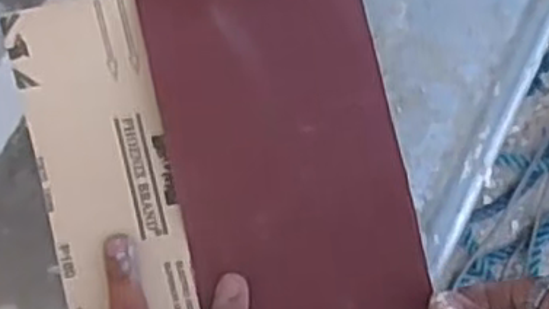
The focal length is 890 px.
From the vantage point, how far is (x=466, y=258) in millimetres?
1233

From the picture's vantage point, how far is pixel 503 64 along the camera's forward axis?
0.48 meters

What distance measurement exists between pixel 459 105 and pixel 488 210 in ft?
2.69

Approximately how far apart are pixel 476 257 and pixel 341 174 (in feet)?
2.78

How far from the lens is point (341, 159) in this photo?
447 mm

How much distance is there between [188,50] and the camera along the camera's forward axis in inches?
18.25

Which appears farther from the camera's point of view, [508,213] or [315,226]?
[508,213]

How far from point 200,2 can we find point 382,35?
0.10 metres

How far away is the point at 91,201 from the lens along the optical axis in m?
0.46

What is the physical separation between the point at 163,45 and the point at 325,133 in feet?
0.31

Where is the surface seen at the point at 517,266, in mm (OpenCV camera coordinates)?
(347, 159, 1244)

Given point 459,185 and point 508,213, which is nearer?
point 459,185

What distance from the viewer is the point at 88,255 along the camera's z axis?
459 millimetres

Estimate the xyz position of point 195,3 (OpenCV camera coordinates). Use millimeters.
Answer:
(-39, -76, 465)

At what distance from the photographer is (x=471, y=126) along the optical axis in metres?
0.47

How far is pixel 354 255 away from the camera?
1.443 feet

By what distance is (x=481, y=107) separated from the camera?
47.3 centimetres

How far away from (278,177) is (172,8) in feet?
0.33

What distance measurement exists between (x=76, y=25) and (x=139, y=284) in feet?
0.45

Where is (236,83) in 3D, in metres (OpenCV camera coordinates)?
(-0.019, -0.036, 0.460)
